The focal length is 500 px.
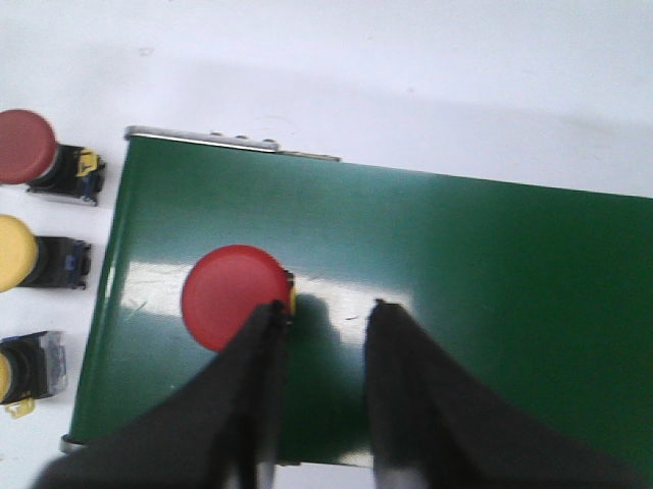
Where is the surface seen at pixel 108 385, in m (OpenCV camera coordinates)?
(-0.102, 0.075, 0.236)

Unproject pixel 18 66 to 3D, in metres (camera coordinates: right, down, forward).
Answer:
(-0.202, -0.103, 0.332)

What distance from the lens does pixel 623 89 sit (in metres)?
0.359

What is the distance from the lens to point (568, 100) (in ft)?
1.164

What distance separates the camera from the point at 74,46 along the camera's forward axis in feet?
1.109

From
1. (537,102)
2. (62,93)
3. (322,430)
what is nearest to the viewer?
(322,430)

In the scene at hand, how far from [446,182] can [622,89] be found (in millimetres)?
190

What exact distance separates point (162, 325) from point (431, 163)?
0.199 metres

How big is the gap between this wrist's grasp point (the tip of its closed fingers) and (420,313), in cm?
14.4

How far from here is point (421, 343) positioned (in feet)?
0.300

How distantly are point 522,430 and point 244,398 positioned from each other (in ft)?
0.123

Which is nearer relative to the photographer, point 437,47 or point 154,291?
point 154,291

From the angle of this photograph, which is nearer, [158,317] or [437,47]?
[158,317]

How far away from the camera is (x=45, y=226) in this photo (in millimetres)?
313

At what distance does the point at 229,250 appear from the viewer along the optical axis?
0.509ft

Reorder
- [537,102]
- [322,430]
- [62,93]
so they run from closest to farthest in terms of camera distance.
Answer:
[322,430] → [62,93] → [537,102]

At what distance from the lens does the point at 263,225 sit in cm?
25.5

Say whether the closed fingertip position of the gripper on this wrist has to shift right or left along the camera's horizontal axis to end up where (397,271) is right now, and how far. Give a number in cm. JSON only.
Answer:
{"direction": "right", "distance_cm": 3.6}

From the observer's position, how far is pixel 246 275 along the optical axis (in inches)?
6.01

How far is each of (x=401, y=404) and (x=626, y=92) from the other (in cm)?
36.1

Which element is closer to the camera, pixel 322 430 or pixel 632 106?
pixel 322 430

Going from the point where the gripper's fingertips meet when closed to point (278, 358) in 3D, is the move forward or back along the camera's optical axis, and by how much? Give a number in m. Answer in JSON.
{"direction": "back", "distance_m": 0.019}

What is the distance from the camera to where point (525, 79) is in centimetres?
35.6

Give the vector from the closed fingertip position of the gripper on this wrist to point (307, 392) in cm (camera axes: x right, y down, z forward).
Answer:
(-0.9, 4.8, 12.6)

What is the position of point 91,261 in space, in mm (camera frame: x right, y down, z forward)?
(-145, 23, 311)

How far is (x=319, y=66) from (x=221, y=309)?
9.44 inches

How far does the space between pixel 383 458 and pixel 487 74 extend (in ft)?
1.020
